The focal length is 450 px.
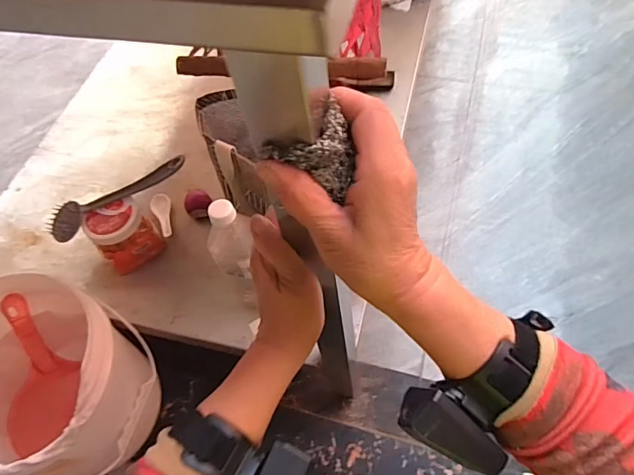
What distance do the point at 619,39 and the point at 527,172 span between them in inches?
23.13

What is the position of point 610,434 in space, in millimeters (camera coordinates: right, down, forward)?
(173, 116, 266)

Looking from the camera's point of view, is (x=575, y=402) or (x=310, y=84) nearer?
(x=310, y=84)

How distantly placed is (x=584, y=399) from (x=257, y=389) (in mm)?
215

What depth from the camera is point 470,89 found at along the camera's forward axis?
121.9 cm

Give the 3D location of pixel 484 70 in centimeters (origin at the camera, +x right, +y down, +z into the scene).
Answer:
(46.6, -46.4, 125.8)

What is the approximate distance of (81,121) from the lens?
38.23 inches

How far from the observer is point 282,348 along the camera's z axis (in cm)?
34.2

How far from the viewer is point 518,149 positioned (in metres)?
1.091

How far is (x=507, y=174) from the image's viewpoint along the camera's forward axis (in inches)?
41.24

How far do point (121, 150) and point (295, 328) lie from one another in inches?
28.54

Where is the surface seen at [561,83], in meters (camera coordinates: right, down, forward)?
(0.647, -0.409, 1.197)

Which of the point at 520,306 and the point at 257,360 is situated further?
the point at 520,306

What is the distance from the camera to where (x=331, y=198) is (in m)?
0.267

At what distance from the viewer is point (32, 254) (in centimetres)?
81.6

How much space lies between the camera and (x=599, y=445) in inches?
10.46

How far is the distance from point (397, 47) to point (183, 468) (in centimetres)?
94.3

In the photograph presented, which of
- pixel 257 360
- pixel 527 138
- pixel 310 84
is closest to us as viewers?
pixel 310 84

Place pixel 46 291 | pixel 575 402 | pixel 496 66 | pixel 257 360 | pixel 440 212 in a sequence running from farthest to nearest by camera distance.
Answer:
pixel 496 66
pixel 440 212
pixel 46 291
pixel 257 360
pixel 575 402

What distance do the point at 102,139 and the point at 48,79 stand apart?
600 mm

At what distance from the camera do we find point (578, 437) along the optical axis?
0.886 feet

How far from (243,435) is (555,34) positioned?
4.737 feet

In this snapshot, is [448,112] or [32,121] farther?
[32,121]
